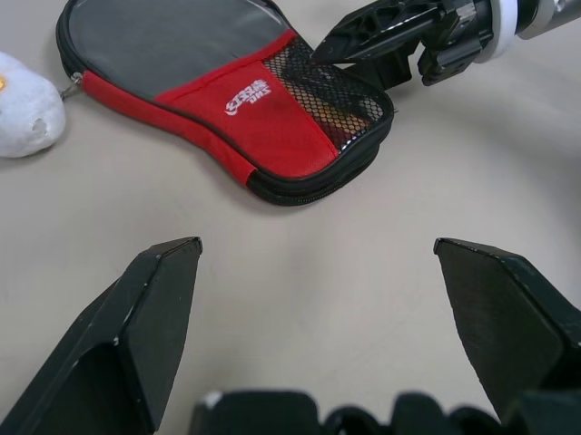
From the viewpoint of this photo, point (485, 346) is 0.078 m away.
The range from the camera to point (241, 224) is 0.211 m.
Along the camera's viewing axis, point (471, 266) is 0.085 m out.
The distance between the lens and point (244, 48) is 0.256 m.
